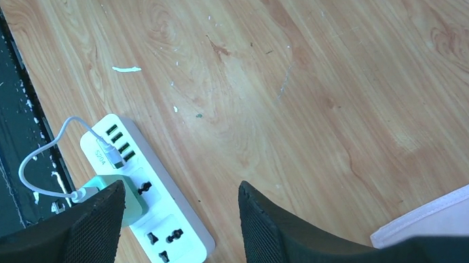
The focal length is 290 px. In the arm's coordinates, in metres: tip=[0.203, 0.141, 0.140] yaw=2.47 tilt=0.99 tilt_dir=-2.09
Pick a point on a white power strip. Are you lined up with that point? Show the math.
White power strip: pixel (174, 238)
Going straight down, the gripper lands at: (217, 184)
Offset right in the picture ≈ -0.034 m
Offset up in the picture ≈ -0.046 m
Picture right, in the arm's axes = (cos(yaw), sin(yaw)) = (cos(2.47), sin(2.47)) = (-0.783, 0.622)
Picture up, in the arm's axes = (-sin(yaw), cos(yaw)) = (-0.622, -0.783)
Move = offset right · picture right + offset up · picture up = -0.034 · (-0.783, 0.622) + (-0.046) · (-0.622, -0.783) = (0.055, 0.015) m
Goal = tip + move = (0.203, 0.141) + (0.055, 0.015) = (0.258, 0.156) m
Length of the move = √(0.055² + 0.015²) = 0.057 m
Lined up (within 0.02 m)? 0.057 ≥ 0.02, so no
